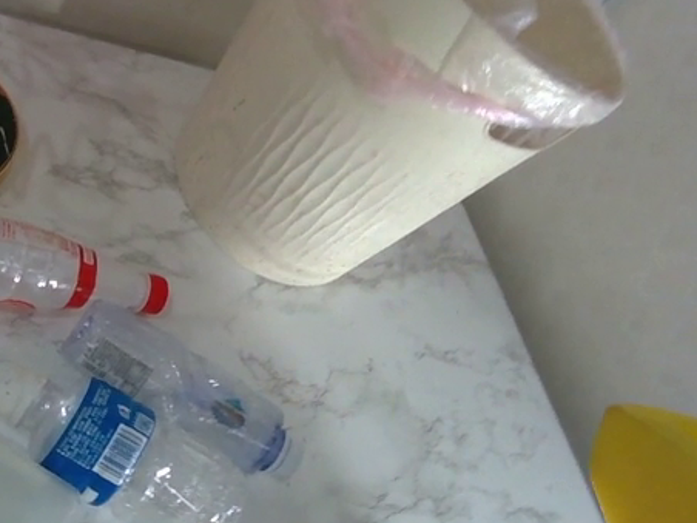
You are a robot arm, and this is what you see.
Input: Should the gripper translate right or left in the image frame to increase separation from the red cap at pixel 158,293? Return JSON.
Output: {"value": "right"}
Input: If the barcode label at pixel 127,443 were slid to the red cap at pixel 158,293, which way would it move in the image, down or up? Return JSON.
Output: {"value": "up"}
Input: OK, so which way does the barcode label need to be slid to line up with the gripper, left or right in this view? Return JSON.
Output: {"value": "right"}
